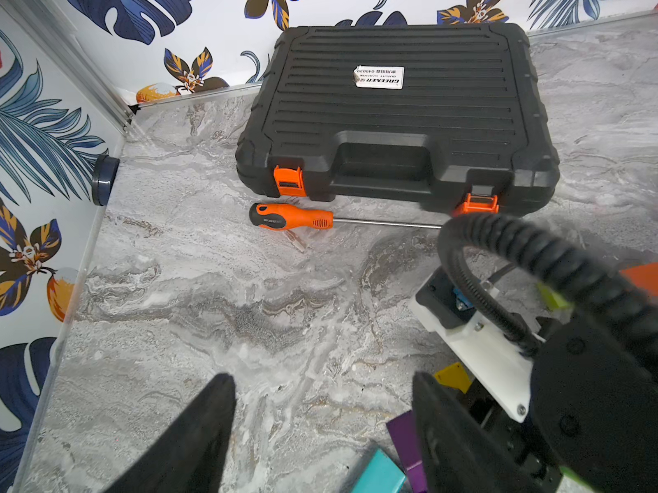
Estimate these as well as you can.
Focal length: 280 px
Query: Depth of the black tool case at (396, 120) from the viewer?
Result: Approx. 33.1 cm.
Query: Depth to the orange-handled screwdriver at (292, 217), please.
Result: Approx. 35.2 cm.
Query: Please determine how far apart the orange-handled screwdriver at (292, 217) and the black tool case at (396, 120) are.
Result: Approx. 17.0 cm.
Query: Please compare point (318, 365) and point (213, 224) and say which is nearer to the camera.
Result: Point (318, 365).
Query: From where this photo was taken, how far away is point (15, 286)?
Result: Approx. 34.1 cm.
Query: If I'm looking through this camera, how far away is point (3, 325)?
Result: Approx. 32.6 cm.
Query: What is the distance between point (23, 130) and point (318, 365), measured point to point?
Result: Approx. 49.2 cm.
